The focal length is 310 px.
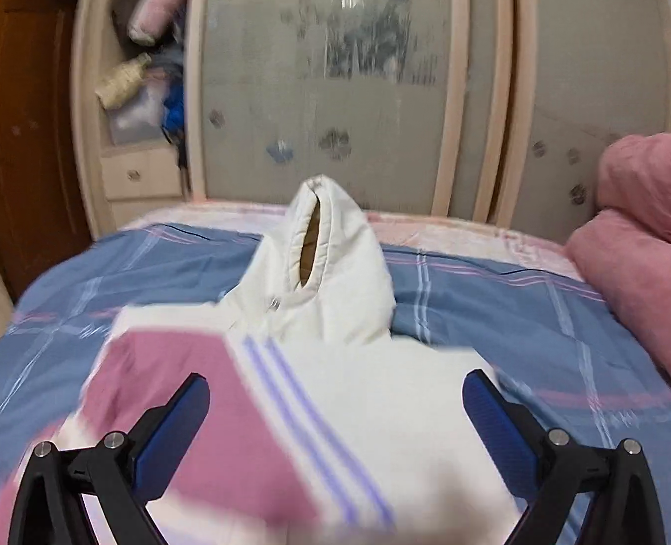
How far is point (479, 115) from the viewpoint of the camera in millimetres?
729

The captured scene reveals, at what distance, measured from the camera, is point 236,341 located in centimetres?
27.0

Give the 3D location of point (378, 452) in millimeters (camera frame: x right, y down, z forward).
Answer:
(30, 124, 182)

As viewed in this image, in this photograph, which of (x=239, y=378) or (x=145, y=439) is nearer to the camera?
(x=145, y=439)

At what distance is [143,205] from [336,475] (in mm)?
1211

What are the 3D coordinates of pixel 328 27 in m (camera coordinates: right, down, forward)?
(-0.021, -0.680, 0.639)

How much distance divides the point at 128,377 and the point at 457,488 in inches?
10.80

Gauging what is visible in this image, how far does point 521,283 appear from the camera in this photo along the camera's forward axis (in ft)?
1.75

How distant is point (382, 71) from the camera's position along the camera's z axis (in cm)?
69.4

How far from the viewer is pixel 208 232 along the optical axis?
0.63 meters

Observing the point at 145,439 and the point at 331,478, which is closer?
the point at 145,439

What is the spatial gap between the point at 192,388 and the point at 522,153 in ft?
3.19

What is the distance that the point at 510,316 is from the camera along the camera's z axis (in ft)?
1.44

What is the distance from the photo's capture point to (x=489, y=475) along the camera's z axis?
157mm

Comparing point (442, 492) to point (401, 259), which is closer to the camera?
point (442, 492)

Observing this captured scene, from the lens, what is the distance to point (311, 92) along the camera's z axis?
746mm

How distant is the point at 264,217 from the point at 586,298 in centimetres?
79.7

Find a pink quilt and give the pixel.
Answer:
(665, 242)
